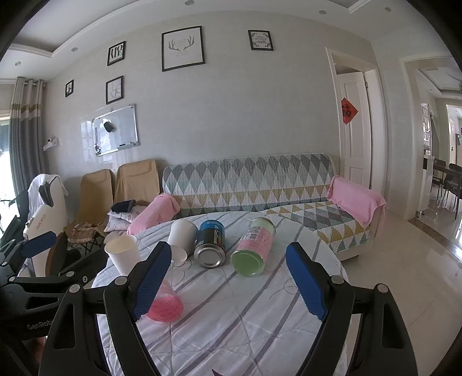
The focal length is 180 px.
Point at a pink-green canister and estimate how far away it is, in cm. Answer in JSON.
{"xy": [249, 257], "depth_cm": 29.7}
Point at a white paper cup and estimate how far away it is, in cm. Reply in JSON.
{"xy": [122, 251], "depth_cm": 28.7}
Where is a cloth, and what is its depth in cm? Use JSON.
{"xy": [161, 210], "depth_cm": 117.9}
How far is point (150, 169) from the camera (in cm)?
152.5
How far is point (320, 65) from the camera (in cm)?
130.6
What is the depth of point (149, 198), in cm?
154.6
